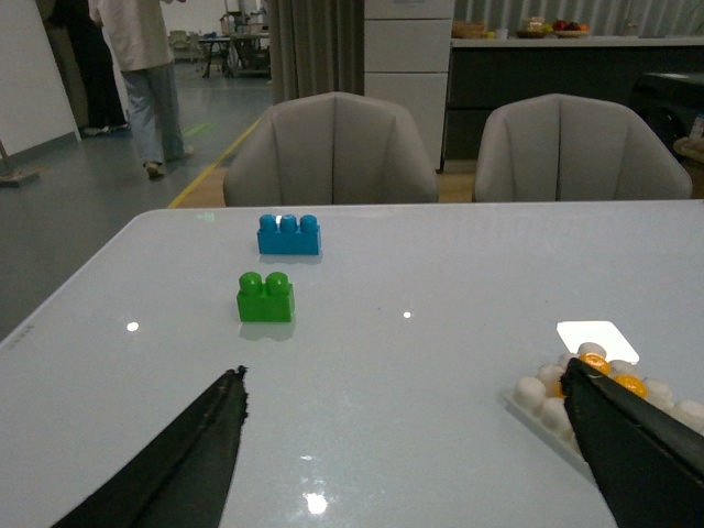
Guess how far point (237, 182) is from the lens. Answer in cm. 99.1 centimetres
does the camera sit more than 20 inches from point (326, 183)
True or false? true
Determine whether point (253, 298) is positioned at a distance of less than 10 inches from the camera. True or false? false
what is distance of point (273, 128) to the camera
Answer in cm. 102.2 centimetres
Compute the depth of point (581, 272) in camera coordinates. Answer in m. 0.649 metres
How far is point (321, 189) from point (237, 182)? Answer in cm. 20.0 centimetres
